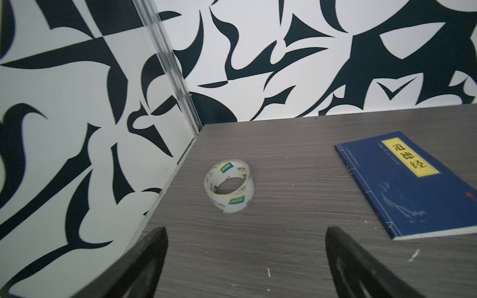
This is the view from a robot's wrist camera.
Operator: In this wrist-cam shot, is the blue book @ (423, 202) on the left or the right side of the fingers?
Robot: right
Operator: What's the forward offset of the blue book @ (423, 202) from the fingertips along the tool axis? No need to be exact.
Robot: 12 cm along the approach axis.
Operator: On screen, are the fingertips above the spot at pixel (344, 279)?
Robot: Yes.
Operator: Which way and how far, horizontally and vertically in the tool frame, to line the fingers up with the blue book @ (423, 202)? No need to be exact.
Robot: It's 26 cm right and 10 cm down in the gripper's frame.
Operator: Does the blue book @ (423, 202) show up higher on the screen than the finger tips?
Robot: Yes.
